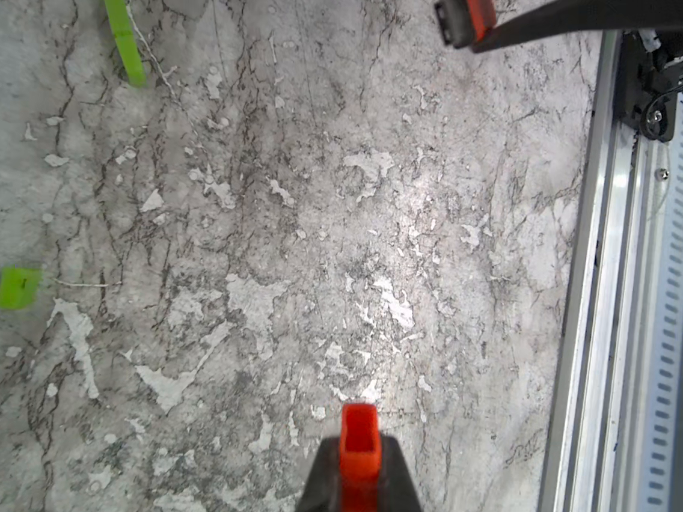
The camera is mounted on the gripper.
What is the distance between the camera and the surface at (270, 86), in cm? 23.5 centimeters.
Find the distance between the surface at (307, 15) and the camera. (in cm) 24.5 centimeters from the camera.
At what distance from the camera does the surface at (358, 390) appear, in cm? Maybe 24.8 centimeters.
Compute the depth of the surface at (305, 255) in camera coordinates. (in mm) About 239 millimeters.
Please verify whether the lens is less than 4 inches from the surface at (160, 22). no
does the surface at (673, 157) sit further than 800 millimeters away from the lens no
